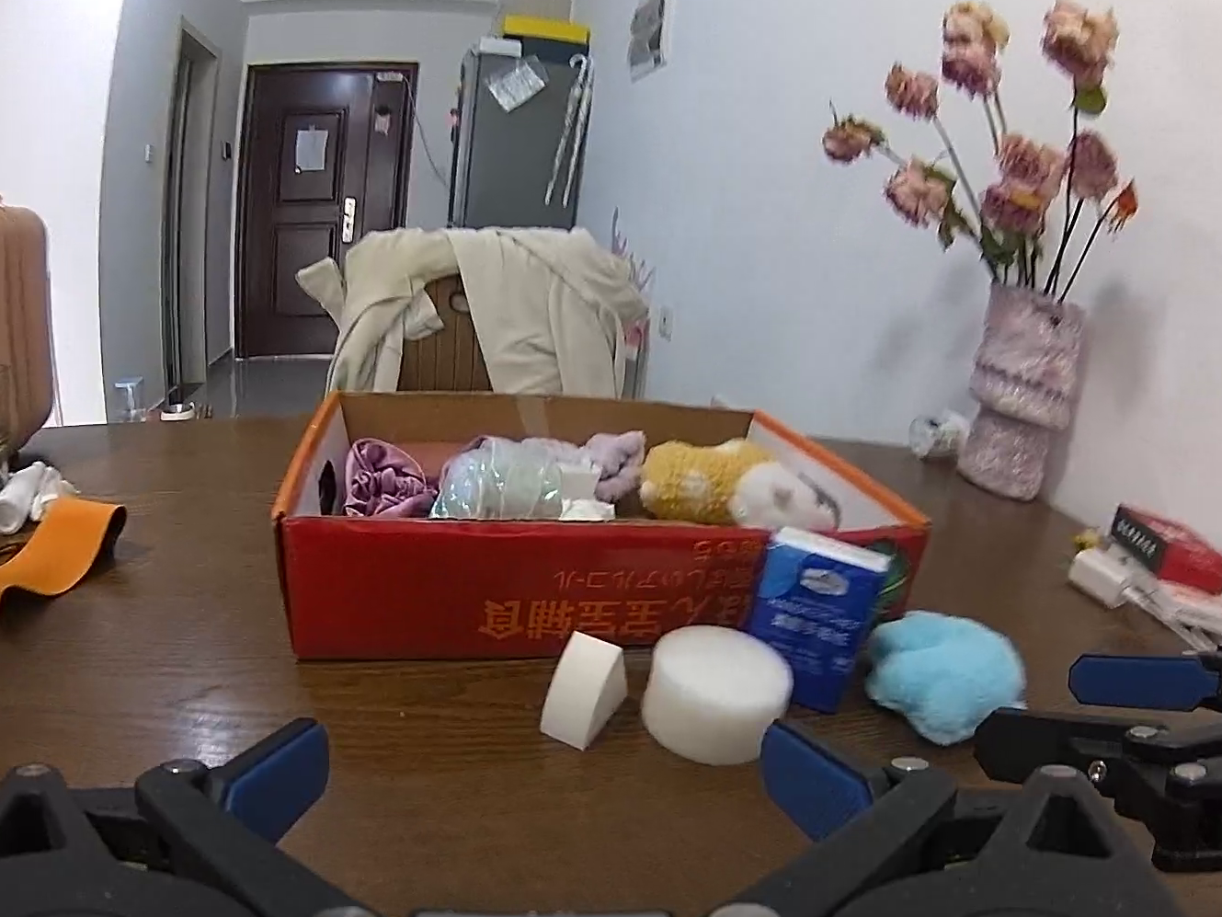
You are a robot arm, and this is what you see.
If the blue tissue pack and the white foam wedge swapped places, which one would move leftward in the picture, the white foam wedge or the blue tissue pack? the blue tissue pack
At a constant speed, which of the blue tissue pack or the yellow plush toy would the camera reach sooner if heading straight for it? the blue tissue pack
Scrolling through this picture from its lower end, which of the white foam wedge or the yellow plush toy do you come across first? the white foam wedge
If the white foam wedge and the blue tissue pack exchange spots in this image, where does the white foam wedge sit relative to the blue tissue pack, left or right? right
If y grows downward from the top of the photo, does the white foam wedge have a smaller y than the yellow plush toy? no
Suppose the yellow plush toy were placed in the white foam wedge's spot. Would it appear smaller in the camera image than it does now? no
